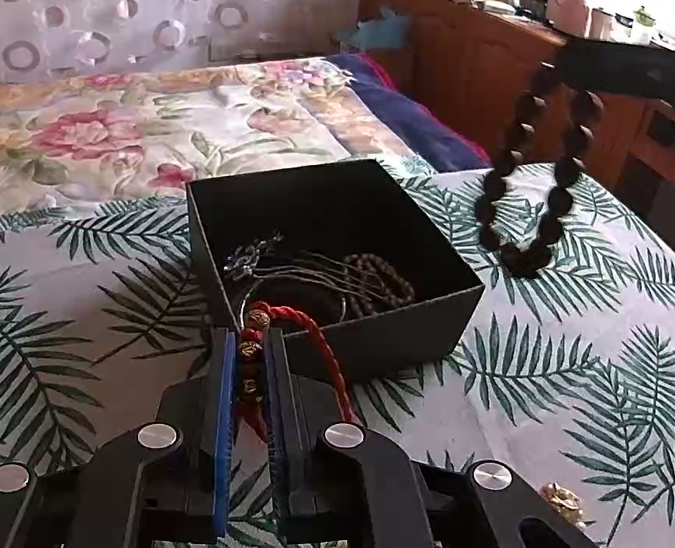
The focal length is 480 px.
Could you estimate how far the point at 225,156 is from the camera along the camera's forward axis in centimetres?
94.7

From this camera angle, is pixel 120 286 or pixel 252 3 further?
pixel 252 3

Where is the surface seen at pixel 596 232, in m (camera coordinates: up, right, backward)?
(0.032, 0.246, -0.402)

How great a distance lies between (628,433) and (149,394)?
11.10 inches

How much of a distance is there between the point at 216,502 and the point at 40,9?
2071mm

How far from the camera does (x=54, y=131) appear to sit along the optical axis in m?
0.942

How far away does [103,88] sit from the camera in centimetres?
113.6

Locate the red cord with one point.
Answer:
(330, 359)

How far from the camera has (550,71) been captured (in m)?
0.156

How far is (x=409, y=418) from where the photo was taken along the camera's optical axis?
0.242 meters

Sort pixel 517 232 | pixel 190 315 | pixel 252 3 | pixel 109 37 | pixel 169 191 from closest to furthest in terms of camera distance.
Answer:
pixel 190 315 → pixel 517 232 → pixel 169 191 → pixel 109 37 → pixel 252 3

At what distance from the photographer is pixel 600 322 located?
315 millimetres

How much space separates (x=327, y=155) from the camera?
99.3 centimetres

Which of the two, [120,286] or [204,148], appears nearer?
[120,286]

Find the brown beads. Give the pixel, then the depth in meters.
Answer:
(530,192), 0.435 meters

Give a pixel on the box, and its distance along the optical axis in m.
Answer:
[373, 348], 0.230 m

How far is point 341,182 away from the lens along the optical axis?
31.1 centimetres

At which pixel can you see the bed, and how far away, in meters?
[636,395], 0.267 meters

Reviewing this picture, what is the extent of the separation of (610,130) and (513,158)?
1.322m

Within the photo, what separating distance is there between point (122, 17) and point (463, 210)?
1.869 metres

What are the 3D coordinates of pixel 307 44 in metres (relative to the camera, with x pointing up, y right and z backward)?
(1.081, -0.112, -2.076)
